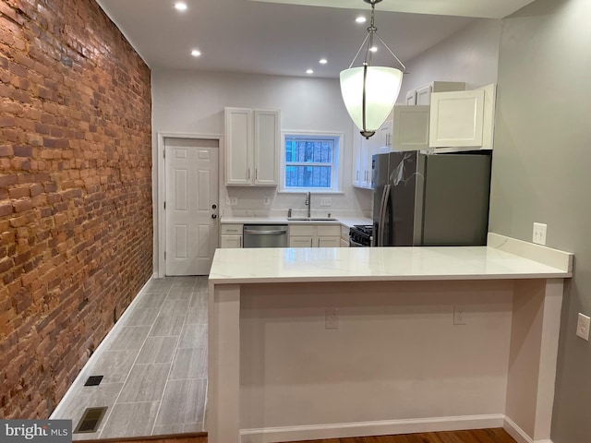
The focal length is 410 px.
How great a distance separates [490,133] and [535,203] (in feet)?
2.14

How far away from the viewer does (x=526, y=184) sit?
249cm

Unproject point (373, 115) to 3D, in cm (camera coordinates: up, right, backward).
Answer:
(55, 41, -214)

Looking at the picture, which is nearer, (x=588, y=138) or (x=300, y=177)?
(x=588, y=138)

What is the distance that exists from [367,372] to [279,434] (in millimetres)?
619

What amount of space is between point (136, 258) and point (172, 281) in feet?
3.24

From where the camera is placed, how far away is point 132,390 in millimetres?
2836

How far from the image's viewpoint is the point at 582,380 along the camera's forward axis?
2094 mm

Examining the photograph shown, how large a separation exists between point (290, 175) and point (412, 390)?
3.98 metres

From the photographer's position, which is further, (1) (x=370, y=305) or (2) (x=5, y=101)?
(1) (x=370, y=305)

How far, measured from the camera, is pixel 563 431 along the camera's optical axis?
7.23 ft

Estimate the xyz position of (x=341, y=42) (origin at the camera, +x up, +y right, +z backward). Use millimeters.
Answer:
(1802, 461, -4113)

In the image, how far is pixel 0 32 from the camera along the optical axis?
6.20 ft

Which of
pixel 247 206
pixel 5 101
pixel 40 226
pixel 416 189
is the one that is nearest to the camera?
pixel 5 101

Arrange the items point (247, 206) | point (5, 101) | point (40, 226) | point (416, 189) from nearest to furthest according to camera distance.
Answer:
point (5, 101) → point (40, 226) → point (416, 189) → point (247, 206)

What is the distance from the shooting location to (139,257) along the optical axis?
15.9 feet

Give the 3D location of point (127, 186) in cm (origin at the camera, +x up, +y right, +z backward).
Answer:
(36, -175, -426)

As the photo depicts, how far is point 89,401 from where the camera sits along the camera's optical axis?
269 centimetres

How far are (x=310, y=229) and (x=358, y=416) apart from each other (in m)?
3.11

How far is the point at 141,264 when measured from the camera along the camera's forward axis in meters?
4.95

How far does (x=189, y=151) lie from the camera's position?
5.69 m

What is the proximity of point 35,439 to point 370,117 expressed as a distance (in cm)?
241
